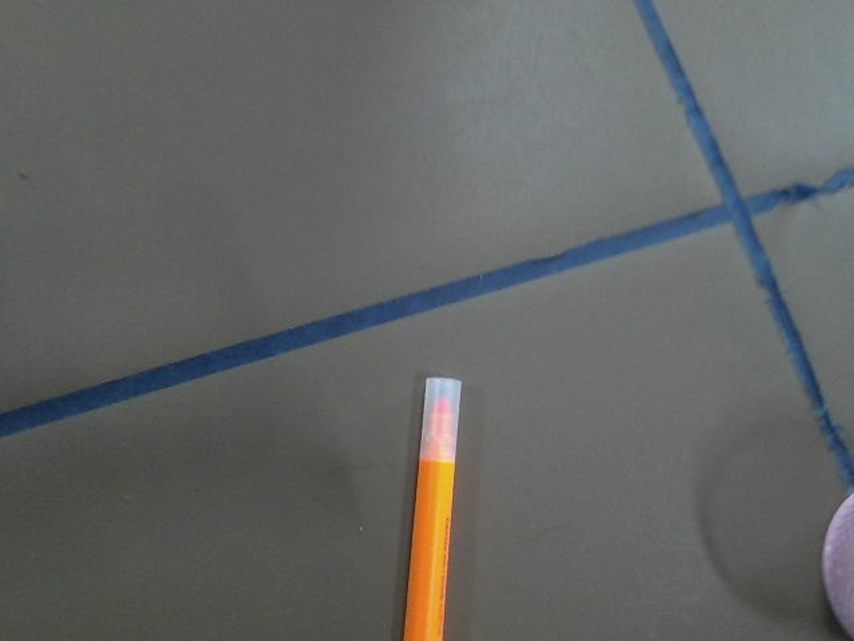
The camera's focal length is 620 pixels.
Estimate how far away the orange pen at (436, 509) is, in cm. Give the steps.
Actual size: about 1.6 cm
Edges: (414, 508), (451, 511)
Apparent size = sqrt((451 - 414)^2 + (511 - 508)^2) = 37 px
Depth = focal length * actual size / apparent size = 620 * 1.6 / 37 = 26.8 cm
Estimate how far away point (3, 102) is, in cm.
29.4
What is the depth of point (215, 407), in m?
0.27
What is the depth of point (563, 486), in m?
0.28
